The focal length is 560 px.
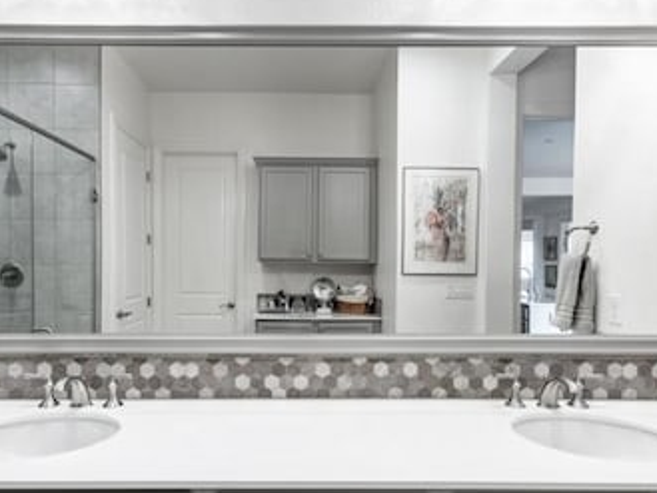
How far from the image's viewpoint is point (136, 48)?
163cm

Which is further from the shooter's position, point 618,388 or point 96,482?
point 618,388

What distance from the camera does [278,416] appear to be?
1514mm

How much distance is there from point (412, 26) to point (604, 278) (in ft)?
3.03

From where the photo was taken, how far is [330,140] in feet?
5.35

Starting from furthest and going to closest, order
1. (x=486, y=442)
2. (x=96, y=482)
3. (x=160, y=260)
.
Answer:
(x=160, y=260) > (x=486, y=442) > (x=96, y=482)

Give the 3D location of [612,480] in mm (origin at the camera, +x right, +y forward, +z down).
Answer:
(555, 1113, 461)

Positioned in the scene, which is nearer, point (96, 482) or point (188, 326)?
point (96, 482)

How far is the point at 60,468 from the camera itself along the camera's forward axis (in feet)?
3.65

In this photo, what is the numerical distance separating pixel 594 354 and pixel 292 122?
3.67ft

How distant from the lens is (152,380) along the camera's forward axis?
1617mm

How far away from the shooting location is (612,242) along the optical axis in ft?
5.55

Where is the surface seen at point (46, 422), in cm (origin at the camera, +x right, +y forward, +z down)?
(-79, 150, 49)

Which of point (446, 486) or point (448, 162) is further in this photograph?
point (448, 162)

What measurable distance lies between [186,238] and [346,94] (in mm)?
624

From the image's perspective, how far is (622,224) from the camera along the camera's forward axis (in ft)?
5.58

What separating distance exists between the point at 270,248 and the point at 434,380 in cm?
62

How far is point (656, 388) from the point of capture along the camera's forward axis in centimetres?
170

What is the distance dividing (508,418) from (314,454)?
60 centimetres

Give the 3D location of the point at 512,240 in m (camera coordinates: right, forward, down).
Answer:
(0.53, 1.66, -0.01)

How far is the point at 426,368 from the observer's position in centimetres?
167

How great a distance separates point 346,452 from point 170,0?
1337 millimetres

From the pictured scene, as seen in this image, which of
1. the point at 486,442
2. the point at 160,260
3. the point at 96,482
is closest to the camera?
the point at 96,482
